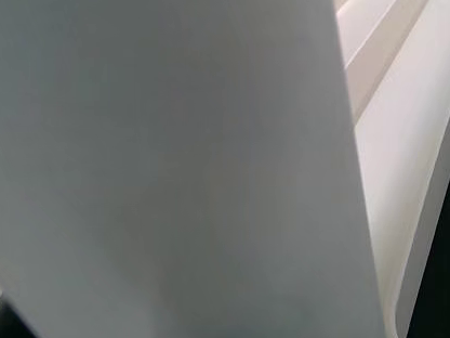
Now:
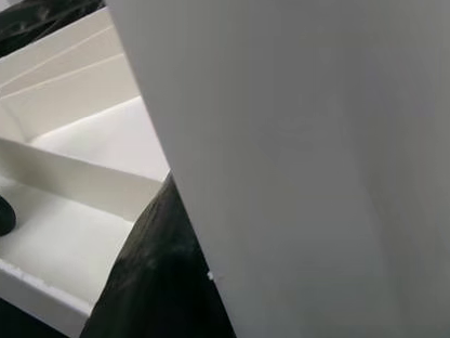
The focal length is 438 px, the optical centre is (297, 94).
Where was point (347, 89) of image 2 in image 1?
out of view
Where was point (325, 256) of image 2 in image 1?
out of view
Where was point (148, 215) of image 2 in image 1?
on the gripper
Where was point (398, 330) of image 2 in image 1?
out of view
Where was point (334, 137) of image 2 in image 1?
out of view
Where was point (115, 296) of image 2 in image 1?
on the gripper
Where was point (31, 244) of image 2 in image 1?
out of view
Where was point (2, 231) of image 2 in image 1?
out of view
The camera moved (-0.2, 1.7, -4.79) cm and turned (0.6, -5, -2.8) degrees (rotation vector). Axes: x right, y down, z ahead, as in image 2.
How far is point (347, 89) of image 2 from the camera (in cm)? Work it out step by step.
Match in image 1: out of view, so can't triangulate
Depth ≈ 5.4 cm
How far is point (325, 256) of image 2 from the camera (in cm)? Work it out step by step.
Match in image 1: out of view, so can't triangulate
Depth ≈ 5.6 cm
